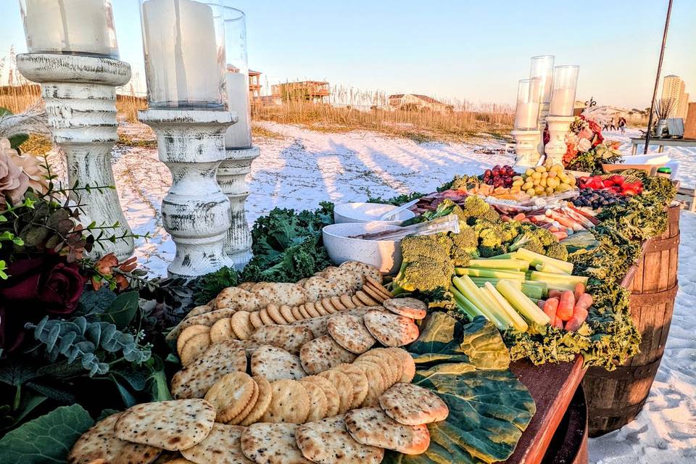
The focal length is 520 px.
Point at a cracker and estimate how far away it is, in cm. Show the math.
Location: (167, 423)
Edges: (114, 428), (214, 419)
Span in pixels = sqrt((214 - 114)^2 + (428 - 419)^2) = 100 px
True span ≈ 8.2 cm
Depth = focal length * true span / span in pixels = 520 * 8.2 / 100 = 42.6 cm
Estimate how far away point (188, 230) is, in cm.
73.2
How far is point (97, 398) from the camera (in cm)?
48.4
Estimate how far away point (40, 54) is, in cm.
65.5
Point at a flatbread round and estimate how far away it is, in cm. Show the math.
Location: (386, 431)
Edges: (345, 419), (429, 445)
Span in pixels = sqrt((429 - 345)^2 + (445 - 419)^2) = 88 px
True span ≈ 7.7 cm
Depth = focal length * true span / span in pixels = 520 * 7.7 / 88 = 45.5 cm
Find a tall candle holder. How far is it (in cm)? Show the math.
Location: (237, 138)
Edges: (235, 9), (239, 268)
Span in pixels = sqrt((239 - 235)^2 + (268 - 9)^2) = 259 px
True span ≈ 46.2 cm
Depth = focal length * true span / span in pixels = 520 * 46.2 / 259 = 92.8 cm
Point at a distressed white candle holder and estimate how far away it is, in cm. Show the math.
Location: (85, 130)
Edges: (64, 54), (119, 259)
Span in pixels = sqrt((119 - 64)^2 + (259 - 54)^2) = 212 px
True span ≈ 29.0 cm
Depth = focal length * true span / span in pixels = 520 * 29.0 / 212 = 71.1 cm
